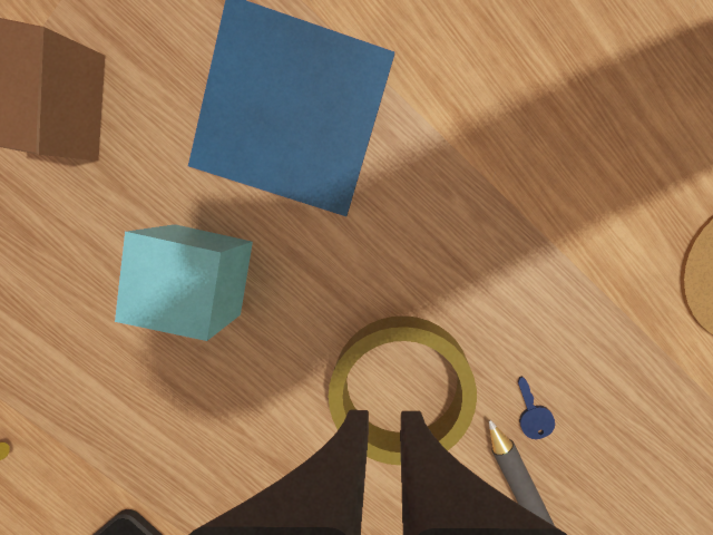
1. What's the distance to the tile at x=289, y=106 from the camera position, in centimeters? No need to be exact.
The camera is 26 cm from the tile at x=289, y=106.
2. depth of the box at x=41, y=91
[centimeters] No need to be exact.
The box at x=41, y=91 sits about 23 cm away.
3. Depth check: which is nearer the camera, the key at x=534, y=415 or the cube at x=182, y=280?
The cube is nearer the lens.
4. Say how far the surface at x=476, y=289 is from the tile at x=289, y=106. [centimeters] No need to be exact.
Around 16 cm, point to point.
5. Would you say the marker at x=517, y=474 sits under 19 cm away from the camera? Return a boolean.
False
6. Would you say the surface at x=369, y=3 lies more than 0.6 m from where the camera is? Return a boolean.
False
